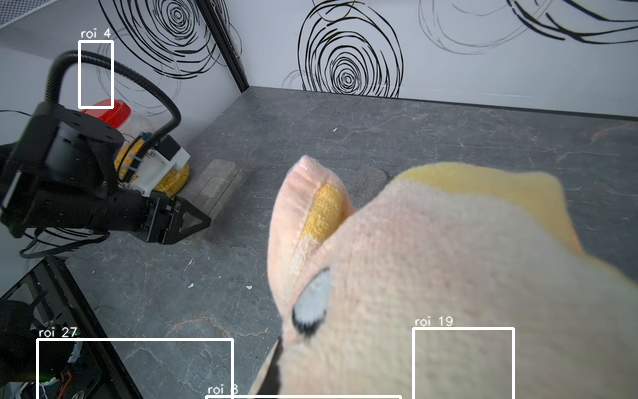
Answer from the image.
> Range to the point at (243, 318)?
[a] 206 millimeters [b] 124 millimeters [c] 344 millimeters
c
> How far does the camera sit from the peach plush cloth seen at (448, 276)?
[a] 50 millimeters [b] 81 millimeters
a
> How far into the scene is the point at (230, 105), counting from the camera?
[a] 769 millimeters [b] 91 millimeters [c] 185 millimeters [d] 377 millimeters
a
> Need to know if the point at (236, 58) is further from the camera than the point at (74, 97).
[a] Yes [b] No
a
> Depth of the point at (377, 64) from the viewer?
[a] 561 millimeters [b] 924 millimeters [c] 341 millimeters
a
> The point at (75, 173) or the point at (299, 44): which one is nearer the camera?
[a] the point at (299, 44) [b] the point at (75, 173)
b
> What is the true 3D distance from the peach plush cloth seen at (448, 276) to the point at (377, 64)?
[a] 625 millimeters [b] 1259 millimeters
a
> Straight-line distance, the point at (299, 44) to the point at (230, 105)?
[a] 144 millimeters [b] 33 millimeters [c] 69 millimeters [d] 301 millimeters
d
